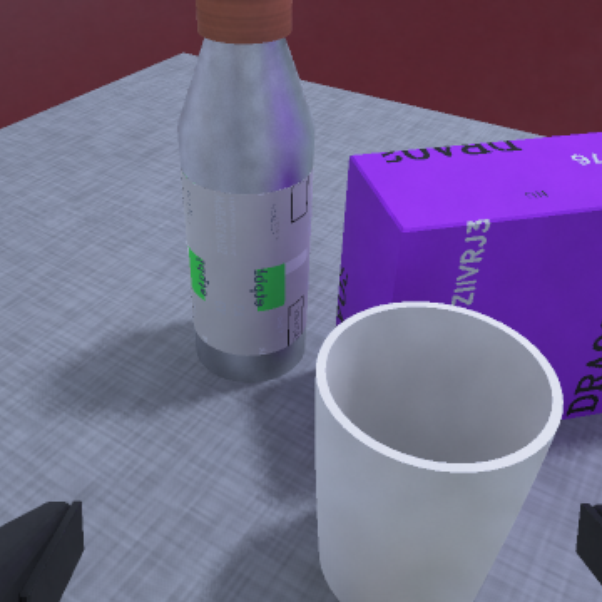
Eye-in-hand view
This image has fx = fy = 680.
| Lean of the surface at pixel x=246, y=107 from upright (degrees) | 21 |
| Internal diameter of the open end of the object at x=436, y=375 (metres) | 0.055 |
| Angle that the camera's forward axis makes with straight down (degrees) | 52 |
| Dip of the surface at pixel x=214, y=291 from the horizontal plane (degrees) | 90 |
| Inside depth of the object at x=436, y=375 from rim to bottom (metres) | 0.075 |
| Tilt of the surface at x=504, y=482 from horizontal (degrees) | 88 |
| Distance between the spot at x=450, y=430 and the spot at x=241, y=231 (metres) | 0.095 |
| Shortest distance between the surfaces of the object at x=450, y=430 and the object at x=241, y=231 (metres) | 0.059 |
